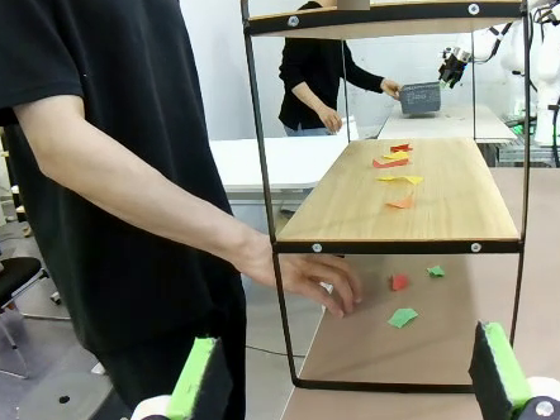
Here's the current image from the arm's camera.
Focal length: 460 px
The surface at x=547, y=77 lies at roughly 172.4 cm from the camera.
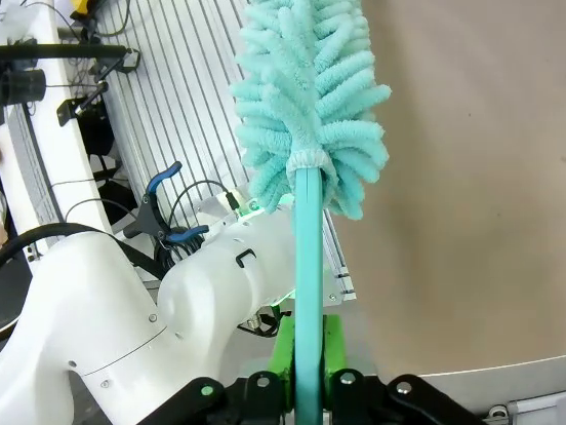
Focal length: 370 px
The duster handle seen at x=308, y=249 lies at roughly 12.4 cm from the camera.
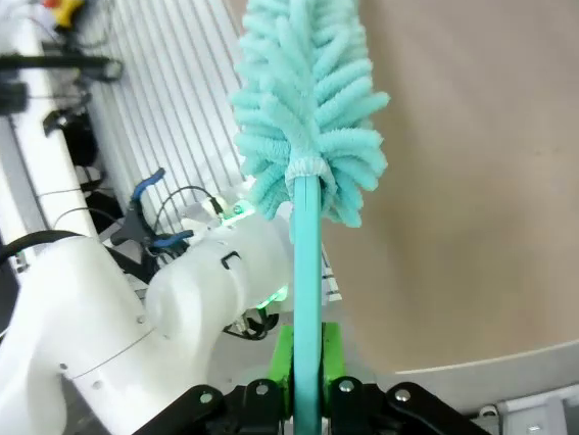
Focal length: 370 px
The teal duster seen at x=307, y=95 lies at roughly 13.7 cm from the camera.
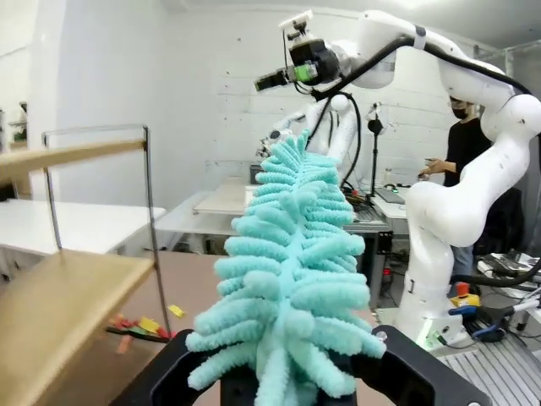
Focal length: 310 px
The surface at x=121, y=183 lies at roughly 231.4 cm from the camera.
